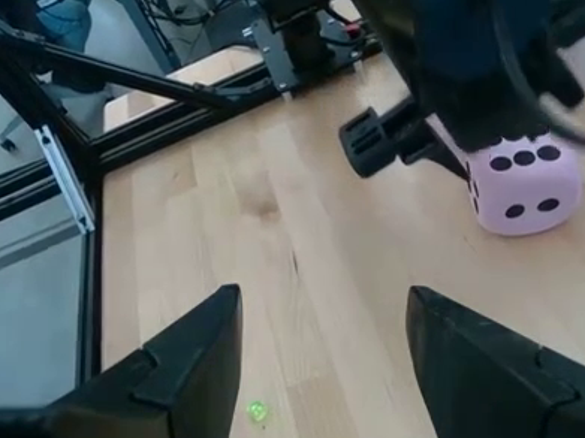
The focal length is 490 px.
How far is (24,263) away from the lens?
191.7cm

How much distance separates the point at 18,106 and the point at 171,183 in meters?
0.212

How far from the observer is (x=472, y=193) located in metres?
0.458

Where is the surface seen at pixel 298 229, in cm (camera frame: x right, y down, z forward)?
(0.6, 1.2, 53.8)

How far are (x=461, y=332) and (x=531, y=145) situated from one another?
15.04 inches

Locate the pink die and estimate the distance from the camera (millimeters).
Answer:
[522,184], 401 millimeters

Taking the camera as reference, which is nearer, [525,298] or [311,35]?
[525,298]

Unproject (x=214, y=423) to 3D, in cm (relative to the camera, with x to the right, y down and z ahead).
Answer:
(-1.3, 3.4, 7.9)

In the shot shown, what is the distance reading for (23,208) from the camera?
0.723m

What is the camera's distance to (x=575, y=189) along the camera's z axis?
40.6 cm

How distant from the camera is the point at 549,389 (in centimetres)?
6.3

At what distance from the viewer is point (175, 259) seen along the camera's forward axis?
0.569m

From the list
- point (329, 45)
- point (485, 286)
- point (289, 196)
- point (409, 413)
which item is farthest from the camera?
point (329, 45)

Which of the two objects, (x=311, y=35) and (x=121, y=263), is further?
(x=311, y=35)

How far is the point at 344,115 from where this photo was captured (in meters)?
0.630

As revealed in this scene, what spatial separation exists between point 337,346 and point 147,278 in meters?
0.249

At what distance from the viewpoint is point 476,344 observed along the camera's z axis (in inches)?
2.99

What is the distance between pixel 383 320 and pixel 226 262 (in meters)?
0.191
